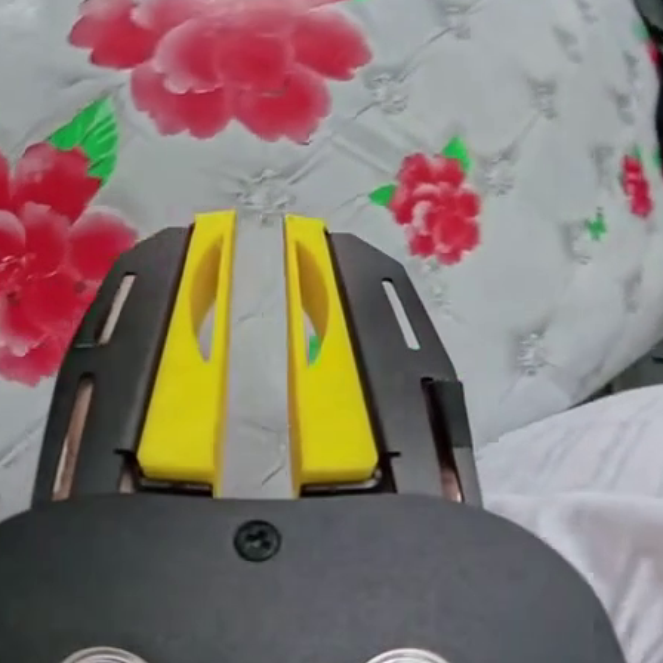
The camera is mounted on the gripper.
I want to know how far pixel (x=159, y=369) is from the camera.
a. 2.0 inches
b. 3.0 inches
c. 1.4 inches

b

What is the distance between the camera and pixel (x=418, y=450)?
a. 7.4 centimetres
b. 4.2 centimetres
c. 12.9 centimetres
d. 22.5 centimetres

a

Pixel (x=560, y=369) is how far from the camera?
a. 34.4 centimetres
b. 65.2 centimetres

a

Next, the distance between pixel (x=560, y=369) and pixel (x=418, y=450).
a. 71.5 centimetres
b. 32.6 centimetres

b

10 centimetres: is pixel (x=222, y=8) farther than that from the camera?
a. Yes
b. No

a

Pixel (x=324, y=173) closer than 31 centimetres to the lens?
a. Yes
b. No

a

